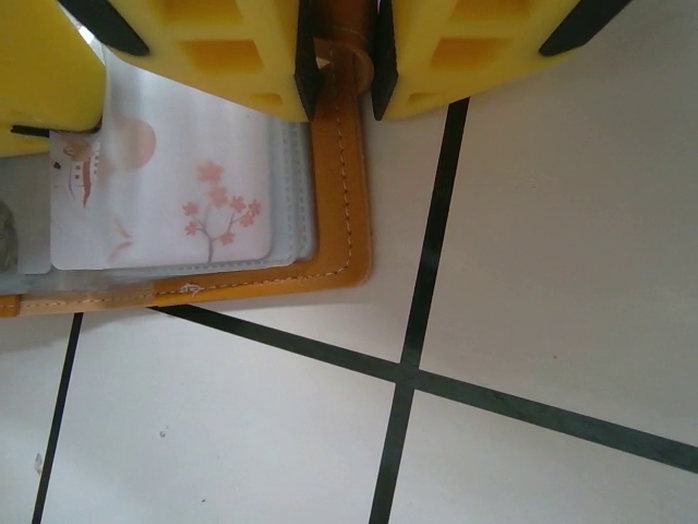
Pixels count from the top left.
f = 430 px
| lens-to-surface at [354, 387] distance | 9.0 centimeters. |
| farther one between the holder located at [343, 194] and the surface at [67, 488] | The surface at [67, 488]. |
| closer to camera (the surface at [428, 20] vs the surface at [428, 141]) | The surface at [428, 20]. |
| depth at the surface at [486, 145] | 8.4 centimeters. |
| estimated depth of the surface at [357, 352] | 9.0 centimeters. |
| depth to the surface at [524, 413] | 7.7 centimeters. |
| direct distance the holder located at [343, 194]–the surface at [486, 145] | 3.0 centimeters. |
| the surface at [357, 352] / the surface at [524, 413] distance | 3.4 centimeters. |
